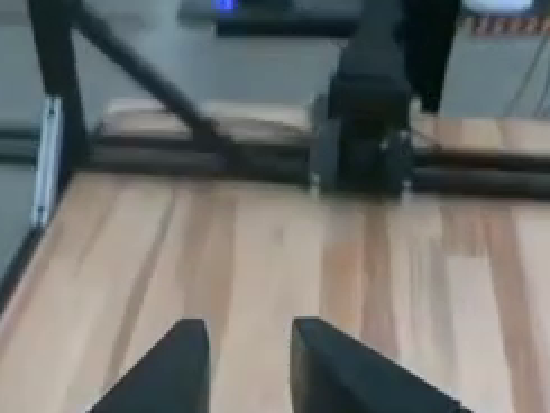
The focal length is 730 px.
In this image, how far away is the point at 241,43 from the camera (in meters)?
1.167

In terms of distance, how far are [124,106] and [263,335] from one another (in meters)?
0.456

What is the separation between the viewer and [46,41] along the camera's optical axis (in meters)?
0.809

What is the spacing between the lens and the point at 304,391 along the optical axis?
9.6cm

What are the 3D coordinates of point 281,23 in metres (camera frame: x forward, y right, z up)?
(1.142, 0.007, 0.282)

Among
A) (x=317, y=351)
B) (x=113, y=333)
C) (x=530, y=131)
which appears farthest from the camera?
(x=530, y=131)

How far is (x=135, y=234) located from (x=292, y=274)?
0.188 metres

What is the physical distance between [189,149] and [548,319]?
459 mm

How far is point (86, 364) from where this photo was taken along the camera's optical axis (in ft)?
2.221

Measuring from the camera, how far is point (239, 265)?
792 mm

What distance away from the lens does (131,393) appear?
0.076 metres

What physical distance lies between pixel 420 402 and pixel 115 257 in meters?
0.747

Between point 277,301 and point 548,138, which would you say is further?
point 548,138

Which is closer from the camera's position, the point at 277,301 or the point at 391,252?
the point at 277,301

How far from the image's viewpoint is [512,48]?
295.6 cm

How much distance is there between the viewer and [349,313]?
74.4 cm

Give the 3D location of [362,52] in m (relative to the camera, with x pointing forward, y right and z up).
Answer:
(0.818, 0.092, 0.167)

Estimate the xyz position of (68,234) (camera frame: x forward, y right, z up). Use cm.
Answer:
(82.5, -24.1, -3.3)

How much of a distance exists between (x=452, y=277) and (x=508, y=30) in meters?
2.534

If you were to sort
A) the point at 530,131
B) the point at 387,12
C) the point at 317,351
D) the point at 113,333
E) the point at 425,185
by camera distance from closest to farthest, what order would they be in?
the point at 317,351 < the point at 113,333 < the point at 387,12 < the point at 425,185 < the point at 530,131

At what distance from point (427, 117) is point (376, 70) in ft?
0.777

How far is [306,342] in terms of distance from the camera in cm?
9.8

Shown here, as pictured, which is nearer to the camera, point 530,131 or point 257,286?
point 257,286
